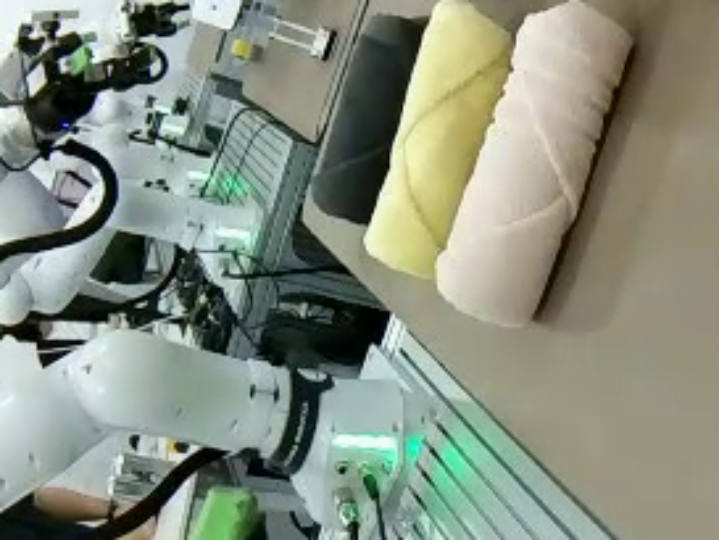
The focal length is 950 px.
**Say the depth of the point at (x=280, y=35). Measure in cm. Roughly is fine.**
about 249cm

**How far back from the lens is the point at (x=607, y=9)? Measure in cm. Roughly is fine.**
about 66cm

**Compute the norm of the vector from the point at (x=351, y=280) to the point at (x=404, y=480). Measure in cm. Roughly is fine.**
about 127cm

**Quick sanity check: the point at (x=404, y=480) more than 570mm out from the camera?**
yes

